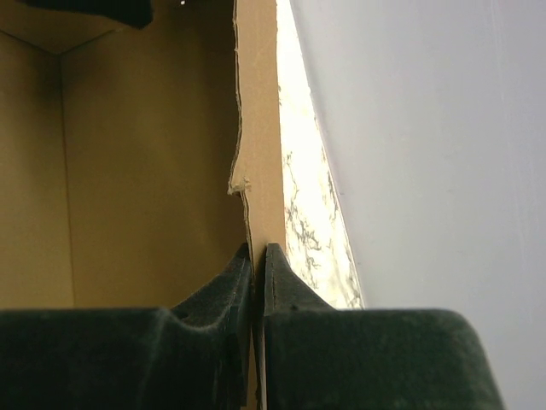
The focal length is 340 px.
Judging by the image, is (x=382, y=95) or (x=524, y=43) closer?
(x=524, y=43)

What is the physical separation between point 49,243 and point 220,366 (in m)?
0.24

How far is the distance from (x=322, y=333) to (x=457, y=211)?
1.567ft

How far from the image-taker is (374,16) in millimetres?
425

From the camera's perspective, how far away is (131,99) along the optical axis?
22.2 centimetres

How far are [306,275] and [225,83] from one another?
330 mm

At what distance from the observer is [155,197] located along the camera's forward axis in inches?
8.52

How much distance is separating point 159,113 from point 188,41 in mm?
48

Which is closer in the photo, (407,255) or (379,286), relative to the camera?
(407,255)

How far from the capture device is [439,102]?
1.356 ft

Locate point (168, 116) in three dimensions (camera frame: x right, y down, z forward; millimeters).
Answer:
(-68, -57, 211)

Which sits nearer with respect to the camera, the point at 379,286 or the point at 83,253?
the point at 83,253

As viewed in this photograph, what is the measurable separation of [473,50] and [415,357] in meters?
0.45

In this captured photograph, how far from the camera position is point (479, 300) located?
467 mm

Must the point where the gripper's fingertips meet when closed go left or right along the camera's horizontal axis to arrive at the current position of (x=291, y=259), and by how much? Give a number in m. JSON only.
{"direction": "right", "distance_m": 0.027}

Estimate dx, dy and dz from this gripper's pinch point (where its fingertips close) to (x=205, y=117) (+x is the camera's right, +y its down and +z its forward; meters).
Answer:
(-0.036, -0.073, 0.051)

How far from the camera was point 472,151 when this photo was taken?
41.0cm

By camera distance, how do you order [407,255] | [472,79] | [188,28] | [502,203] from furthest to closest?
[407,255], [502,203], [472,79], [188,28]

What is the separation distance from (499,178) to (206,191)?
373 millimetres

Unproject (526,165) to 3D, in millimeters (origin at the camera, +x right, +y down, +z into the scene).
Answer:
(289, -48, 380)

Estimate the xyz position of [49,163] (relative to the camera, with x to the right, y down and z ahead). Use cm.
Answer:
(-16.5, -3.2, 24.1)

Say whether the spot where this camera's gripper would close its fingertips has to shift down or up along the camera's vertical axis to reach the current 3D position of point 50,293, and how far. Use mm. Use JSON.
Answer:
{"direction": "down", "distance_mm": 42}

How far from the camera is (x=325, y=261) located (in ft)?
1.65

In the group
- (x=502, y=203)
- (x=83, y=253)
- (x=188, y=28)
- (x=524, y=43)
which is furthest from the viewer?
(x=502, y=203)

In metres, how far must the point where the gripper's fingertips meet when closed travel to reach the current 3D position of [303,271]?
0.32

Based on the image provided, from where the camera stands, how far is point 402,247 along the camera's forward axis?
20.22 inches

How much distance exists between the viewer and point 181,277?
208 mm
